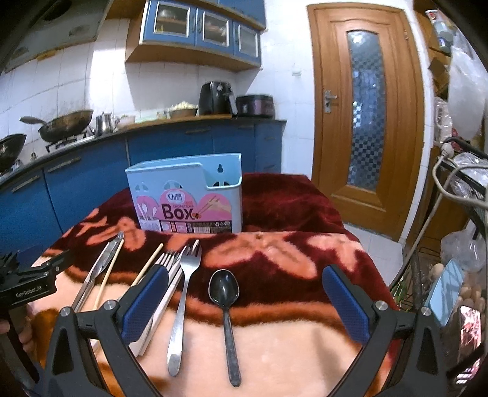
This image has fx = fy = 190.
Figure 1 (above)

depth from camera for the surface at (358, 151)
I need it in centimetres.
114.1
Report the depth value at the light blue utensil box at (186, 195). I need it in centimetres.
25.9
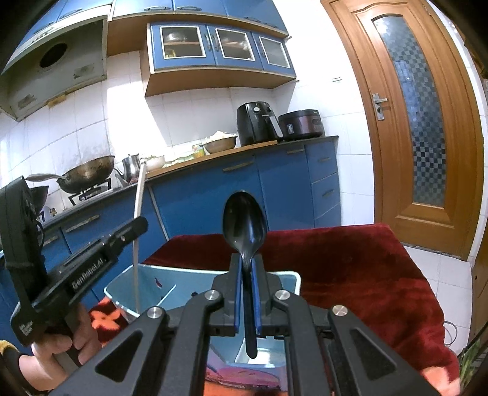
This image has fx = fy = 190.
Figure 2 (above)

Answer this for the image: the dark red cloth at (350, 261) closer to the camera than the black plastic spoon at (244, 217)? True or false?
False
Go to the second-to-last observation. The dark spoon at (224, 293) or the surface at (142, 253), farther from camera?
surface at (142, 253)
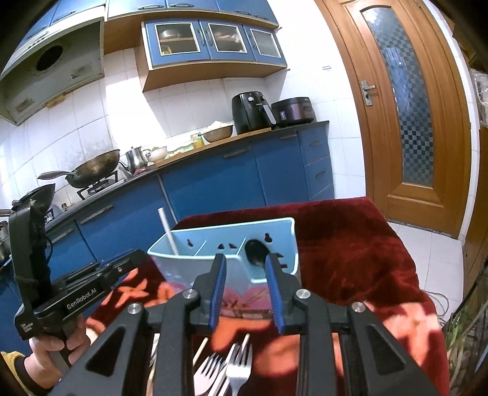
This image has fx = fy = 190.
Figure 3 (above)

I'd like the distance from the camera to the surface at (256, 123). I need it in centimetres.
108.1
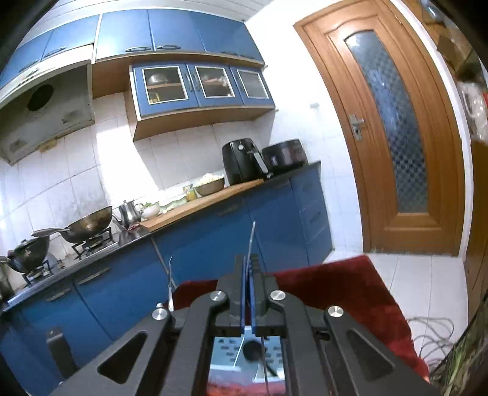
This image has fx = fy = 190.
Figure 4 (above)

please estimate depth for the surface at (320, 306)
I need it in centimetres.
30.8
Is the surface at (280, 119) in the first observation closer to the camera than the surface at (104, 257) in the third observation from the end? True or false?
False
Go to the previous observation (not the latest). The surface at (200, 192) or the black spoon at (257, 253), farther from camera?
surface at (200, 192)
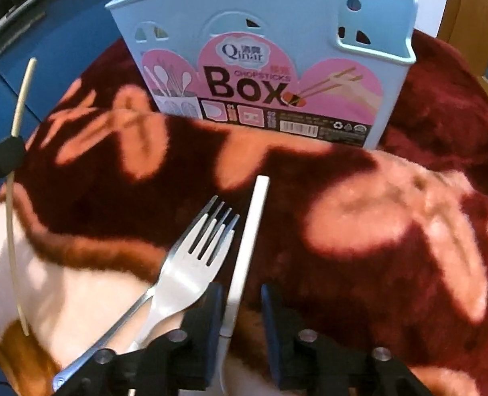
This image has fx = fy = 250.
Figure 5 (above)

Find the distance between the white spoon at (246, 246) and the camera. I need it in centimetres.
12.3
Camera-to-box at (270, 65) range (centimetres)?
12.3
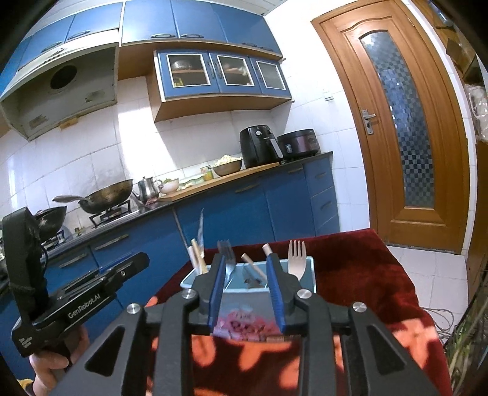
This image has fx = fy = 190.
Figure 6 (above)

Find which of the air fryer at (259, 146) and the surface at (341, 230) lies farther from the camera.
surface at (341, 230)
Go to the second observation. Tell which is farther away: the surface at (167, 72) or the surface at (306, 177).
surface at (306, 177)
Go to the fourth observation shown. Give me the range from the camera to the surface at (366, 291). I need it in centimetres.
28.1
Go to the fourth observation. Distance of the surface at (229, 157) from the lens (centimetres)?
117.3
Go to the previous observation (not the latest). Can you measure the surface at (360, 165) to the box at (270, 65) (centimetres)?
8.2
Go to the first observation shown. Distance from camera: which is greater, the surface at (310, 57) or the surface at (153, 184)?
surface at (310, 57)
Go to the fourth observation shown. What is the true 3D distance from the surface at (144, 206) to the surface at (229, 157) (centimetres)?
61.1
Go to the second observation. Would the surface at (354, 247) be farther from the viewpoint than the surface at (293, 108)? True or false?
False
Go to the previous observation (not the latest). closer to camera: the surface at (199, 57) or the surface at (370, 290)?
surface at (370, 290)
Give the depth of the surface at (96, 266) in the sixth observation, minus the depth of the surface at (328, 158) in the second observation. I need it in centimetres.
-63.7
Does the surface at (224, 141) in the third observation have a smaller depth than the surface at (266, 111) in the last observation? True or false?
True
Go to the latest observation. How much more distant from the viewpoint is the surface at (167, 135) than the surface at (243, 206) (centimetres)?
22.7
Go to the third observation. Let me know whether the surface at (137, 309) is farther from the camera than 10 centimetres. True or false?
False
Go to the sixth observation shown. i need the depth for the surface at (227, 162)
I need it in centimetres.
105.0
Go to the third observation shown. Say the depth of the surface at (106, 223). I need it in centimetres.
55.0
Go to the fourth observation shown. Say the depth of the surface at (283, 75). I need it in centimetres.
118.9
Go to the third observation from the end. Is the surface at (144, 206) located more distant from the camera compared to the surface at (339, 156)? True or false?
False
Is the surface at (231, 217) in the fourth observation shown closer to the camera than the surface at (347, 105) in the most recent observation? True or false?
True
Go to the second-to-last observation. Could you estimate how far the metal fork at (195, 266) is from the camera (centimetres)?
12.2
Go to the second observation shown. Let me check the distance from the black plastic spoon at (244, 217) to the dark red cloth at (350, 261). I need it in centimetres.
22.4
